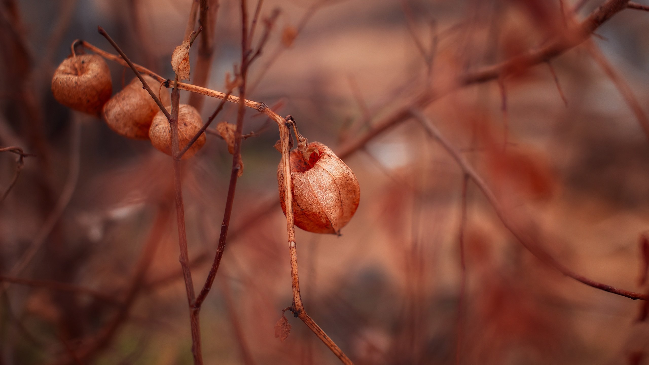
Operator: What's the minimum gripper opening that fits around the dried physalis husk at (320, 189)?
a) 0.13 meters
b) 0.08 meters
c) 0.03 meters
d) 0.05 meters
Robot: c
Operator: In actual size, not how it looks in the picture, is the cluster of dried pods at (148, 122) or the small withered leaf at (230, 140) bigger?
a) the cluster of dried pods
b) the small withered leaf
Robot: a
